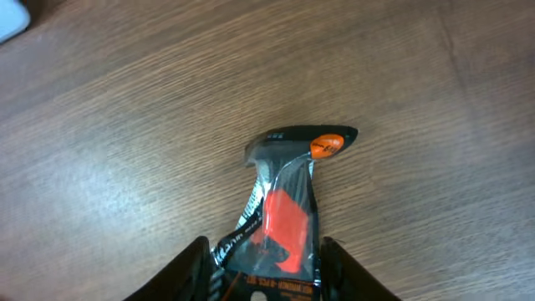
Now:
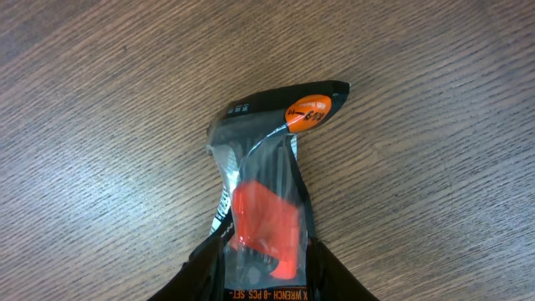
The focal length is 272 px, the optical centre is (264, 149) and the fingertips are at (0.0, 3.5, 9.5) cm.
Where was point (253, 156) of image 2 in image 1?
[284, 171]
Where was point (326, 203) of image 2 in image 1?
[329, 217]
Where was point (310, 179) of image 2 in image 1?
[319, 196]
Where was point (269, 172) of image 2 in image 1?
[292, 185]
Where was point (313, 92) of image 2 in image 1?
[331, 132]
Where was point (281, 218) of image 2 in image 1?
[296, 221]
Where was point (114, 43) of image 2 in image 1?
[185, 73]
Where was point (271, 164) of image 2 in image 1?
[294, 179]
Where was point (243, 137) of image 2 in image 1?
[278, 156]
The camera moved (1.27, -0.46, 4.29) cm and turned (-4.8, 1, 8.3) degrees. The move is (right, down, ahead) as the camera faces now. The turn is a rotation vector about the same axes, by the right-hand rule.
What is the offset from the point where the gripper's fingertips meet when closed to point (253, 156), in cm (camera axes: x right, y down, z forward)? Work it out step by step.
Same point in image 1: (284, 171)
Lens distortion: small
Corrected for the turn = (284, 171) rotated by (4.8, -1, -8.3) degrees = (281, 145)
Shift in x = 281 − 253 = 28 px
Pixels from centre = 281 − 264 = 17 px
Depth = (focal length × move right − pixels from centre × move ahead) / shift = (272 × 1.27 − 17 × 4.29) / 28 = (345.44 − 72.93) / 28 = 272.51 / 28 = 9.7 cm
Right of the camera = (x − centre x) × depth / focal length = (253 − 264) × 9.7 / 272 = -0.4 cm
Down from the camera = (y − centre y) × depth / focal length = (156 − 149) × 9.7 / 272 = 0.2 cm
From the fingertips = (right, down, depth) − fingertips = (-0.4, 0.2, 9.7) − (0.0, 3.5, 9.5) = (-0.4, -3.3, 0.2) cm
Between the fingers? no
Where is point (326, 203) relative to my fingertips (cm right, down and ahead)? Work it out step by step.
Same point in image 1: (329, 217)
Lens distortion: small
Corrected for the turn = (329, 217) rotated by (4.8, -1, -8.3) degrees = (330, 184)
Shift in y = 184 − 203 = -19 px
Pixels from centre = 184 − 149 = 35 px
Depth = (focal length × move down − pixels from centre × move ahead) / shift = (272 × (-0.46) − 35 × 4.29) / (-19) = (-125.12 − 150.15) / (-19) = -275.27 / (-19) = 14.5 cm
Right of the camera = (x − centre x) × depth / focal length = (326 − 264) × 14.5 / 272 = 3.3 cm
Down from the camera = (y − centre y) × depth / focal length = (203 − 149) × 14.5 / 272 = 2.9 cm
From the fingertips = (right, down, depth) − fingertips = (3.3, 2.9, 14.5) − (0.0, 3.5, 9.5) = (3.3, -0.6, 5.0) cm
Between the fingers? no
